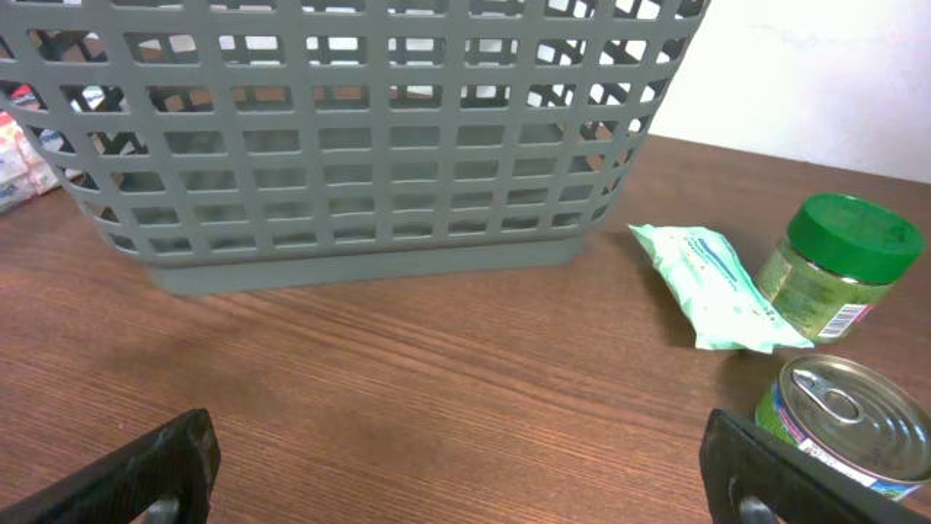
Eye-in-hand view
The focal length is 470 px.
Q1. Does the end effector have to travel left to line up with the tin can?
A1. No

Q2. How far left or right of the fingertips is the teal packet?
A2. Right by 7 inches

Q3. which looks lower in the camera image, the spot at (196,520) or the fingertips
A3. The spot at (196,520)

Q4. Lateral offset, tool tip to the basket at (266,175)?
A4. Left by 4 inches

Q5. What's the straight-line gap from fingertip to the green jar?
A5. 12 inches

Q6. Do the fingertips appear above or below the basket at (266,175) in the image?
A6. Below

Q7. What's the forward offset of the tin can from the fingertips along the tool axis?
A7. 5 inches

